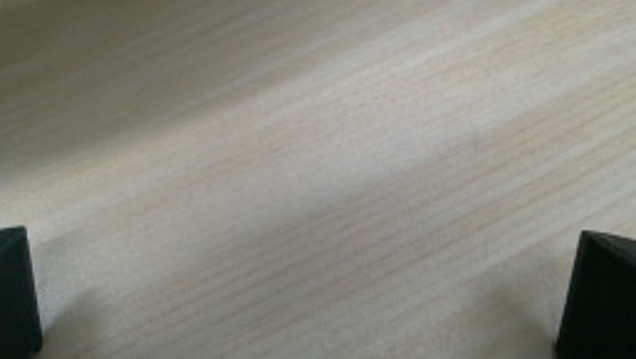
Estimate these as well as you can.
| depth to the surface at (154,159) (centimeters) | 11.1 |
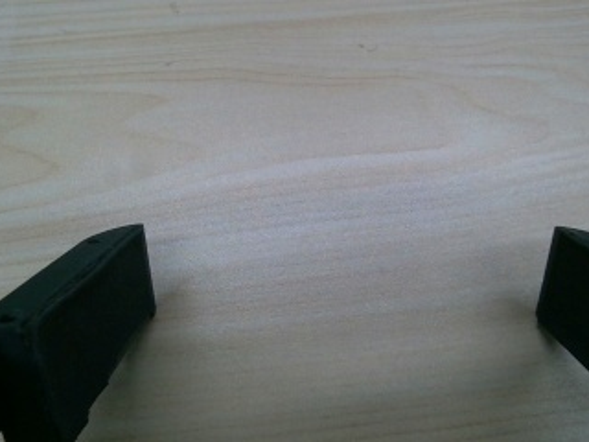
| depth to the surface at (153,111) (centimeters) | 12.4 |
